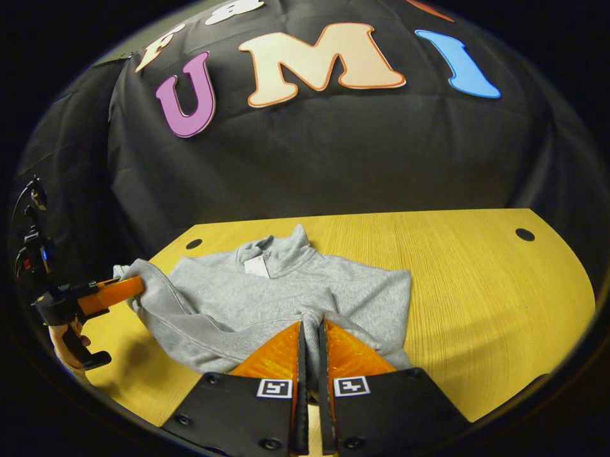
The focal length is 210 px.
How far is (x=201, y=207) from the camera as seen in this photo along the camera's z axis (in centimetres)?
64.0

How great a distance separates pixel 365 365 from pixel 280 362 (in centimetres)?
4.4

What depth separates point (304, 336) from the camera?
0.381ft

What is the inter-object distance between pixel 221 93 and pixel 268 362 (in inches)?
23.82

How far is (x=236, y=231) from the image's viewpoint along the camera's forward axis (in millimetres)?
568

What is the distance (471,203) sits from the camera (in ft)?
1.322

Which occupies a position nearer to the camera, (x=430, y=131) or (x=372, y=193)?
(x=430, y=131)

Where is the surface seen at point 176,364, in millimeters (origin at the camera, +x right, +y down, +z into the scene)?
(-178, 206, 174)

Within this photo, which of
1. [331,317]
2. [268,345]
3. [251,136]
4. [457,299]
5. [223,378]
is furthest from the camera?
[251,136]

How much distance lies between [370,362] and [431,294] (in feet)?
0.708

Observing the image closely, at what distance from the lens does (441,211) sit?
0.436 metres

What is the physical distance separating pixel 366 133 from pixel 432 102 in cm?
18.6

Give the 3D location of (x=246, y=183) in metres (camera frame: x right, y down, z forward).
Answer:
(-0.163, -0.142, 0.543)

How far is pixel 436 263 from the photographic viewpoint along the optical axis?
0.292 meters

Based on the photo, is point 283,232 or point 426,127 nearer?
point 426,127

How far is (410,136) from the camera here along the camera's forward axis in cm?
36.0

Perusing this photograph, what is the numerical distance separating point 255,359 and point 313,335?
0.046m

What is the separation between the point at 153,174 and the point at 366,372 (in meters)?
0.870

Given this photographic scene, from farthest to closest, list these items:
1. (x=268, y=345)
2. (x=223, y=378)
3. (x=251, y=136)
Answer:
(x=251, y=136) → (x=268, y=345) → (x=223, y=378)

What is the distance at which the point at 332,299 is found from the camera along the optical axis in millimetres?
242

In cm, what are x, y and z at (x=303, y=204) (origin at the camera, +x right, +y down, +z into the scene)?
(-0.4, -7.2, 53.9)

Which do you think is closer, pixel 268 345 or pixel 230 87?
pixel 268 345

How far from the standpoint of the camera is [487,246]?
28.1cm
